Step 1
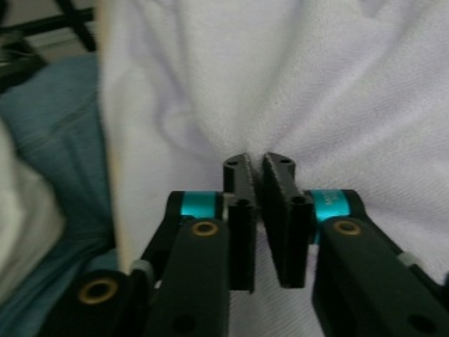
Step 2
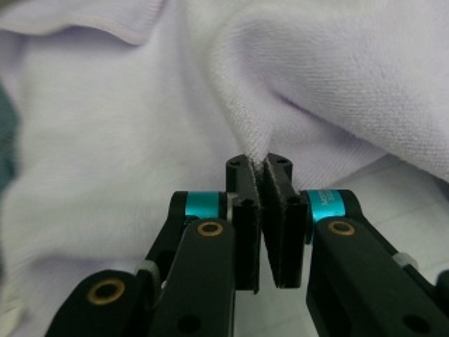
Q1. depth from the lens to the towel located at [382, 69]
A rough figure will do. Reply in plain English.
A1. The depth is 12 centimeters.

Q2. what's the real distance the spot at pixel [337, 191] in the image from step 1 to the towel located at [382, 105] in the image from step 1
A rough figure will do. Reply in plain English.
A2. 8 centimeters

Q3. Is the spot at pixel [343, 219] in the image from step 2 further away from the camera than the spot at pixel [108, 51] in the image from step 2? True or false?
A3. false

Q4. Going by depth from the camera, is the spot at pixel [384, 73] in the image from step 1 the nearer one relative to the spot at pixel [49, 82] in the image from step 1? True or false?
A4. true

